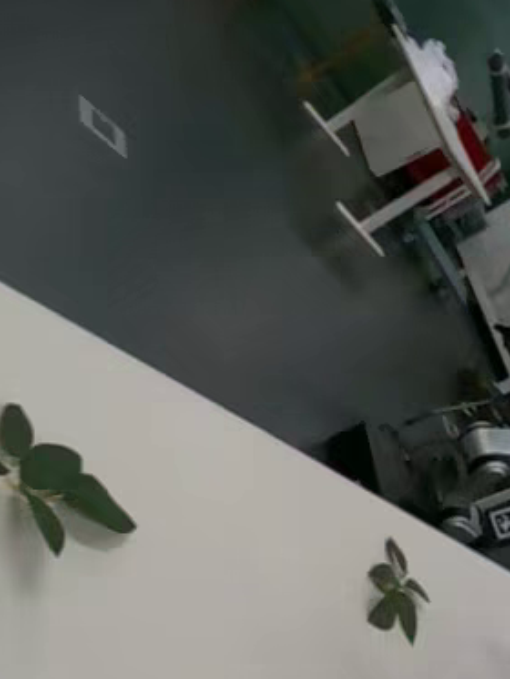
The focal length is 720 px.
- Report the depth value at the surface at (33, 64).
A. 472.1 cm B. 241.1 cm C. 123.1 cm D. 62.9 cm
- B
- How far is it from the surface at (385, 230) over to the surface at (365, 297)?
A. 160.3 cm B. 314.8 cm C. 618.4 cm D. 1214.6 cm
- A
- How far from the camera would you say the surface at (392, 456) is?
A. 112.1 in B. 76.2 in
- A
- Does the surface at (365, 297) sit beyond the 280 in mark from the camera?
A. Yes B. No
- B
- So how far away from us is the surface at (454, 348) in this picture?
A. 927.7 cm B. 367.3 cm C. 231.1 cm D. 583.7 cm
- D
